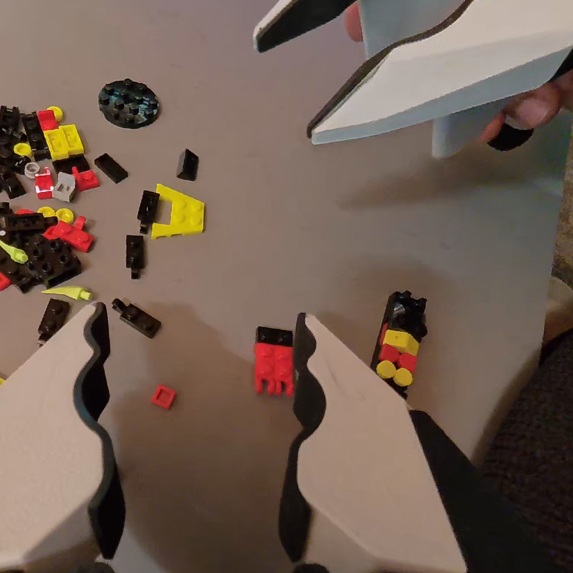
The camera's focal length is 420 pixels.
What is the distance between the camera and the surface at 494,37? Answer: Approximately 0.129 meters.
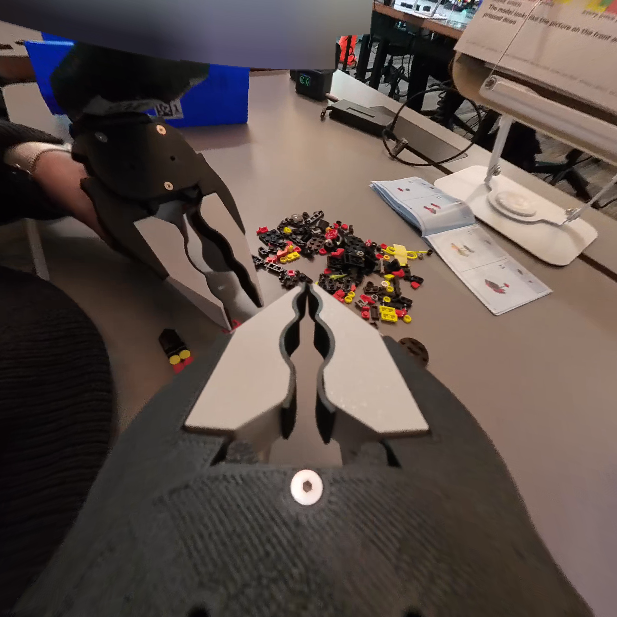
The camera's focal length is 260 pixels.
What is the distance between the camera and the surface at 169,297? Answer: Approximately 0.253 meters.
